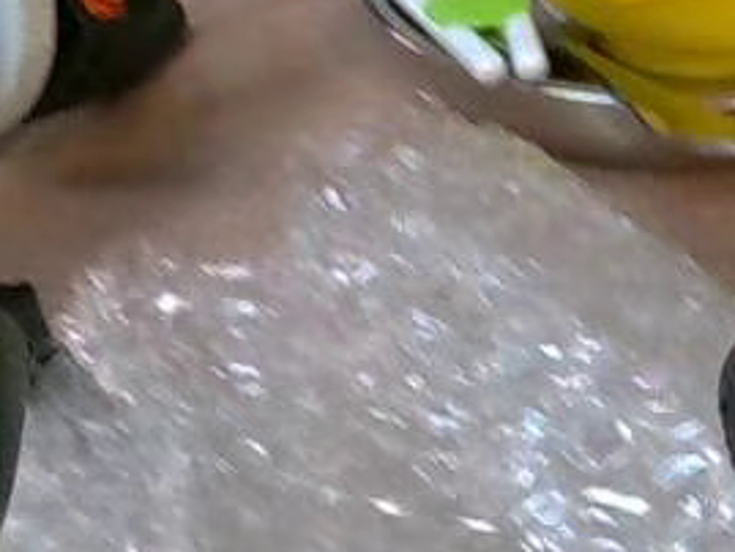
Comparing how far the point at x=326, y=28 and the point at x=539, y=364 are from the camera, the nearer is the point at x=539, y=364.
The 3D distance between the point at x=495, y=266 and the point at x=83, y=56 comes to 0.11 m.
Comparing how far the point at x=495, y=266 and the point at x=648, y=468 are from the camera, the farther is the point at x=495, y=266.
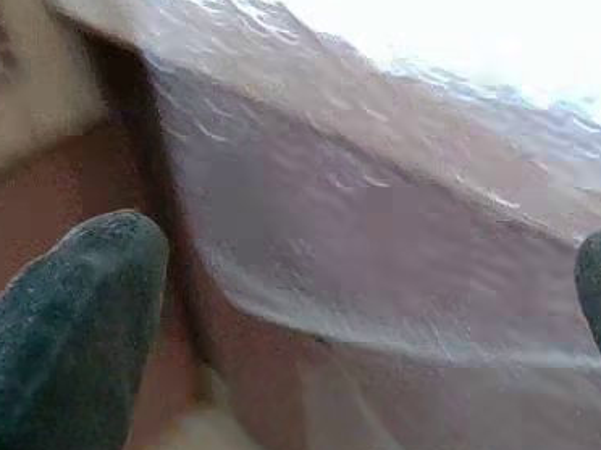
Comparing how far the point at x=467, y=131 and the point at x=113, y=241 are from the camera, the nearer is the point at x=113, y=241.
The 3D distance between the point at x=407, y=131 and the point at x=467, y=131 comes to 0.03 m.
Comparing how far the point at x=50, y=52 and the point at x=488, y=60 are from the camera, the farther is the point at x=50, y=52.
